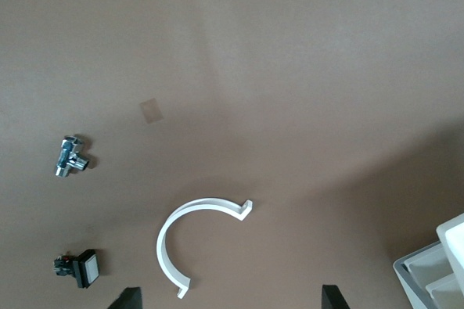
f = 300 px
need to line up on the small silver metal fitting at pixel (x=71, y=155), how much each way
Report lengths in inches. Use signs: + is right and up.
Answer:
[-9.5, 2.8]
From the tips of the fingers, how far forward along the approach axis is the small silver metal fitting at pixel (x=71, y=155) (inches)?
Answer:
10.1
